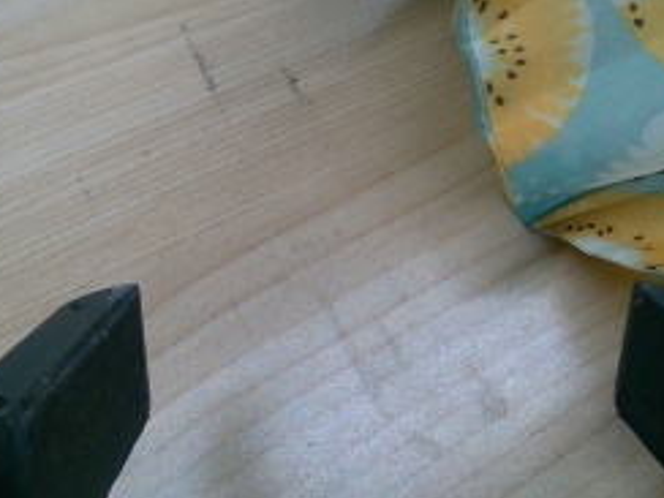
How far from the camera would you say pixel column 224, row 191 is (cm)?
Estimated at 15.2 cm.
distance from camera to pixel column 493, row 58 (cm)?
About 13.0 cm from the camera.
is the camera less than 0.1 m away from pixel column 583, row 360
No
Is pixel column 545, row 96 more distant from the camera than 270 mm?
No
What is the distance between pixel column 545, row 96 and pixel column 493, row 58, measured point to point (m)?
About 0.014 m apart.
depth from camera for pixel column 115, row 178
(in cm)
Pixel column 115, row 178 sits about 15.7 cm away.
